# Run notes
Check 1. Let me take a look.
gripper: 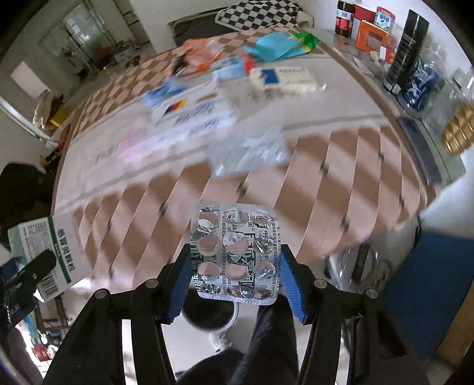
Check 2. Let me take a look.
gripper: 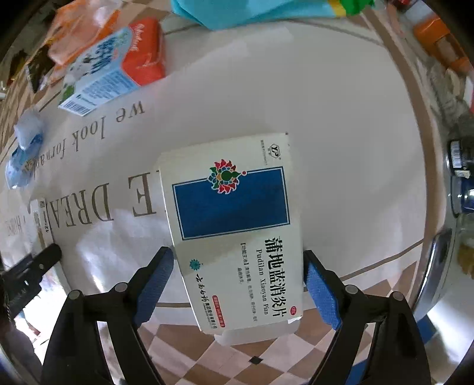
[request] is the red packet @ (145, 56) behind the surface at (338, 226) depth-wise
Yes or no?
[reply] no
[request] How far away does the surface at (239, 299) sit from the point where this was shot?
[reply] 8.3 centimeters
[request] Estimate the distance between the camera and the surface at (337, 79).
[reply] 8.2 centimeters
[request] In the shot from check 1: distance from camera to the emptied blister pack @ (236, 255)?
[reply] 10.3 centimeters
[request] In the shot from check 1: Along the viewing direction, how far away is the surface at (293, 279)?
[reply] 8.1 centimeters
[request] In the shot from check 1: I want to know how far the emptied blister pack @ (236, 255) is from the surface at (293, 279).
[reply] 3.7 centimeters
